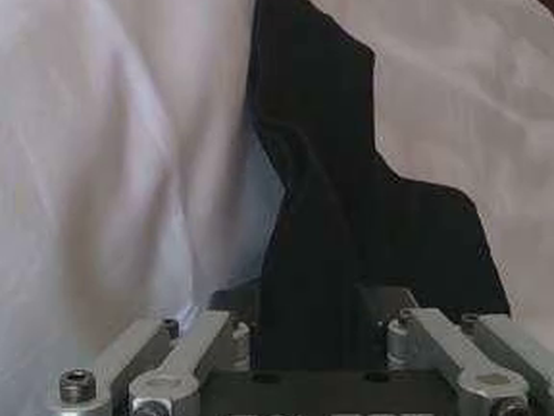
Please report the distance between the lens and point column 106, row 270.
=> ~17.1 cm
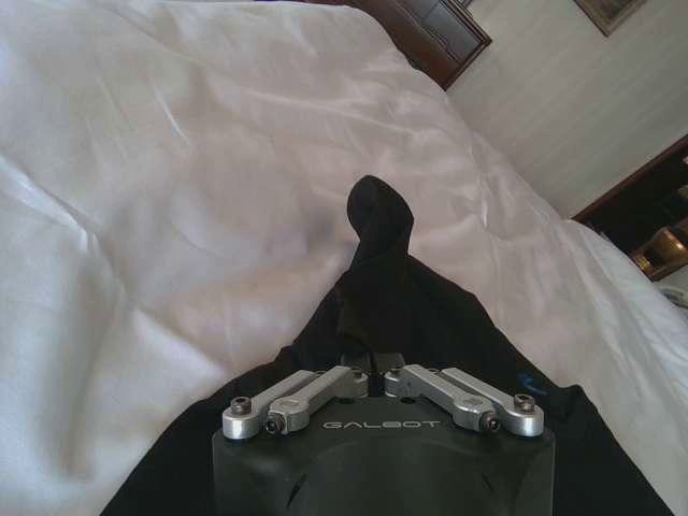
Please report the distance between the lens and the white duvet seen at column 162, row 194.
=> ~21.7 cm
